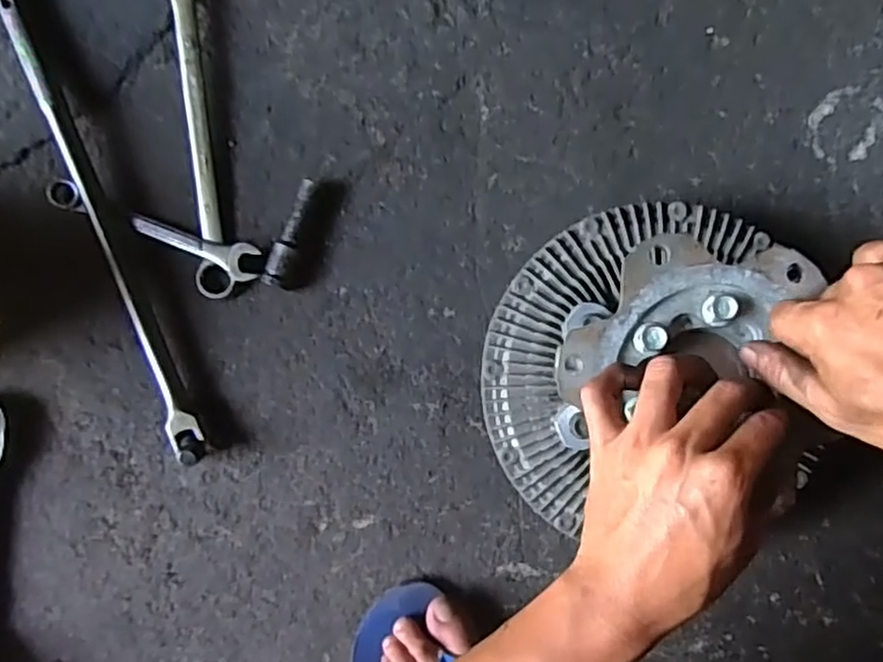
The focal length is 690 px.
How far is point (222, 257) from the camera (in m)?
0.497
